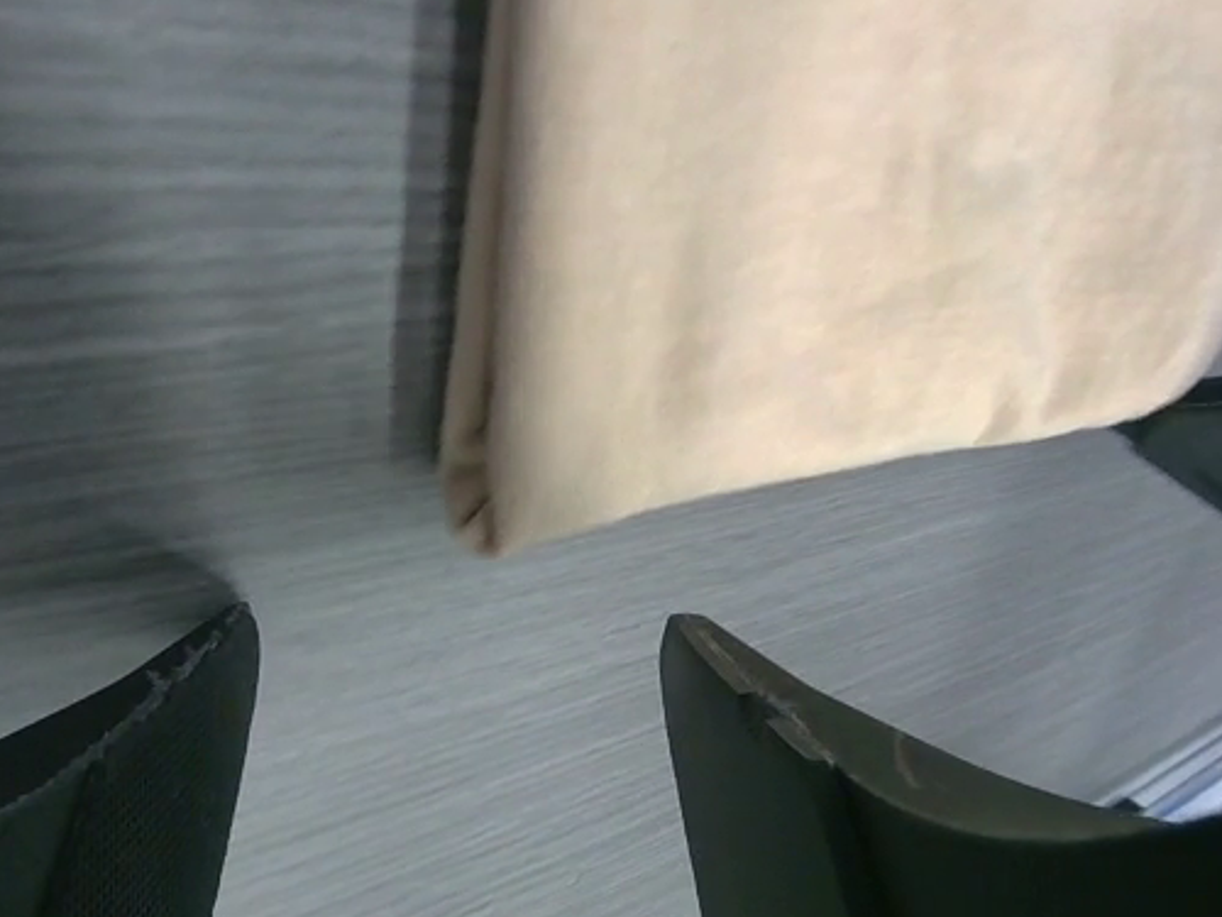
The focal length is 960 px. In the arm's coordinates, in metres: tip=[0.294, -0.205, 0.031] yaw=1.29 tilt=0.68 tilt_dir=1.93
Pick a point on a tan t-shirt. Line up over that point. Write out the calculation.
Tan t-shirt: pixel (802, 211)
Where the gripper would land: (399, 568)
Gap right in the image ≈ 0.067 m
Gap up in the image ≈ 0.056 m
Image right, in the arm's axes = (cos(yaw), sin(yaw)) = (cos(1.29), sin(1.29)) = (0.277, 0.961)
Image up, in the arm's axes = (-sin(yaw), cos(yaw)) = (-0.961, 0.277)
Move = gap right · image right + gap up · image up = 0.067 · (0.277, 0.961) + 0.056 · (-0.961, 0.277) = (-0.035, 0.080) m
Goal = tip + move = (0.294, -0.205) + (-0.035, 0.080) = (0.259, -0.125) m
Distance to move = √((-0.035)² + 0.080²) = 0.087 m
Lined up already (within 0.02 m)? 0.087 ≥ 0.02, so no
